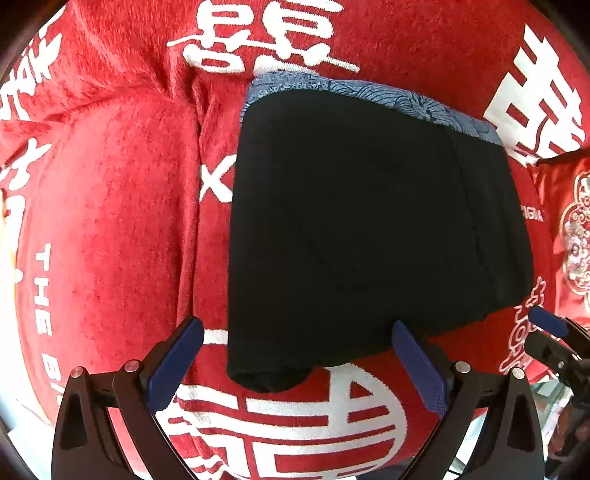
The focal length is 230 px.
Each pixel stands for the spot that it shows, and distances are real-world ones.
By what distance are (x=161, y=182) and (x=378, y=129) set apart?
19.9cm

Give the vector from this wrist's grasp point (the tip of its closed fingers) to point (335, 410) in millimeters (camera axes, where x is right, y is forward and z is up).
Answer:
(34, 28, -101)

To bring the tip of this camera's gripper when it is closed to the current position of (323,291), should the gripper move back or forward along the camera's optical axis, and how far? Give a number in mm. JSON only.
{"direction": "back", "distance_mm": 23}

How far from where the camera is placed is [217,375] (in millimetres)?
169

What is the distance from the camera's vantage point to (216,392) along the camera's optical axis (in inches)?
6.55

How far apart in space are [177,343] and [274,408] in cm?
12.7

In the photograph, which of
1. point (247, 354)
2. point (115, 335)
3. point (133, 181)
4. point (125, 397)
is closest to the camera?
point (125, 397)

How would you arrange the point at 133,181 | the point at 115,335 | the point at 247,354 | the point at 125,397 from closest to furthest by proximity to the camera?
the point at 125,397 → the point at 247,354 → the point at 115,335 → the point at 133,181

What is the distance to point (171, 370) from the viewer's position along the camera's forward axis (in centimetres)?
7.1

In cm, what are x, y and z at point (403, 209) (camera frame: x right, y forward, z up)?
(6.2, 12.0, 2.4)

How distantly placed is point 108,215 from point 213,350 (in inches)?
6.50

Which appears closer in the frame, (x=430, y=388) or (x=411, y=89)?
(x=430, y=388)

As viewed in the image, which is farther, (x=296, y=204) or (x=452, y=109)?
(x=452, y=109)

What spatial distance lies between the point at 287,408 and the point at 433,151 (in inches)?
9.24

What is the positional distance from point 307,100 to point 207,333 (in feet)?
0.638

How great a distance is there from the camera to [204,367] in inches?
6.79

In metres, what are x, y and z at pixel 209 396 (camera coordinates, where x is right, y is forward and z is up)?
(-0.079, 0.167, -0.132)

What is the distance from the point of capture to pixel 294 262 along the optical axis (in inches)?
4.31

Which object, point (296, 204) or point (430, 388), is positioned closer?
point (430, 388)

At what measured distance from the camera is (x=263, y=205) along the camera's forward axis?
115 mm

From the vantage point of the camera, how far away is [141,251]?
0.174m

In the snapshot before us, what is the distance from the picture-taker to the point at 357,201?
0.117 meters

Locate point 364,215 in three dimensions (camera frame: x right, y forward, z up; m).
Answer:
(0.036, 0.116, 0.019)

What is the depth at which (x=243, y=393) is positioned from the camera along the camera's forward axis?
0.164 m

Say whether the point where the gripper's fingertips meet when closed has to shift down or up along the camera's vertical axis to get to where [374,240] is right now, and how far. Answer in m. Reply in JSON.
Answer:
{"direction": "up", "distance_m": 0.041}

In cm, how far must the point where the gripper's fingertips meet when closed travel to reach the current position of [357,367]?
8.7

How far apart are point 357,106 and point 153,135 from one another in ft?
0.692
